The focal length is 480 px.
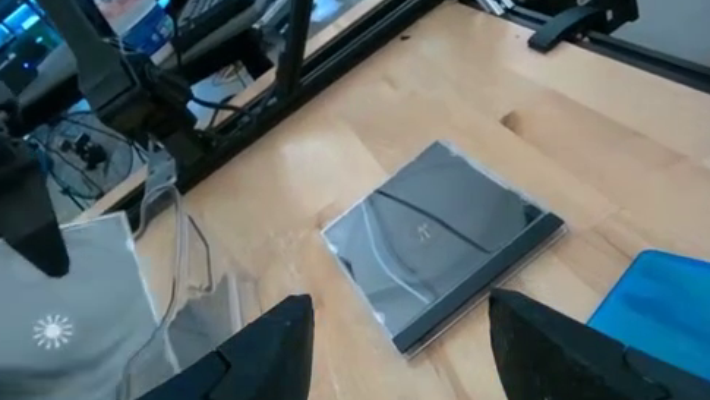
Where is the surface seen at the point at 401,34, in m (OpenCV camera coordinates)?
(0.056, -0.198, 0.578)

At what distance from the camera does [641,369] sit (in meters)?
0.066

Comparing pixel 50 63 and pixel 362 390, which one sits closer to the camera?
pixel 362 390

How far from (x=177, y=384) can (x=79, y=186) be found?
361.1cm

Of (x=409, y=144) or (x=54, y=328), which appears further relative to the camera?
(x=409, y=144)

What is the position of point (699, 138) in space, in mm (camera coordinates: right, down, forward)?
(199, -35, 273)

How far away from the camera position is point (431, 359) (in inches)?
10.46

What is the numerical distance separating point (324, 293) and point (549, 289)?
159mm

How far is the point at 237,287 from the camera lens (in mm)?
404

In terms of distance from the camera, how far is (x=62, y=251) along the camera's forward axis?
30.6cm

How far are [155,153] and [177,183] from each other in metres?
0.063

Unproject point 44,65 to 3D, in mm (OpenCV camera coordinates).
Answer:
(-689, -298, 1055)

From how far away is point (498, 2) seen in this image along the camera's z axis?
0.494 m

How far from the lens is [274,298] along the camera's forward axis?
37.2cm

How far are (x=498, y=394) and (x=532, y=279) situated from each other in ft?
0.228

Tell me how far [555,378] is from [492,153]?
295 mm

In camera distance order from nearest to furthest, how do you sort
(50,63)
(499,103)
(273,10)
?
(499,103) → (273,10) → (50,63)

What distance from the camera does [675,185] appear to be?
26.1cm

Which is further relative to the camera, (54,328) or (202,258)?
(202,258)

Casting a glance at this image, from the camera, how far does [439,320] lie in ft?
0.908

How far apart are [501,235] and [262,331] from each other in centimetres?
23.7

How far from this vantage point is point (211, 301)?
40.6cm

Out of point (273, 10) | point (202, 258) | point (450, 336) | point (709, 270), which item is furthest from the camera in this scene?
point (273, 10)
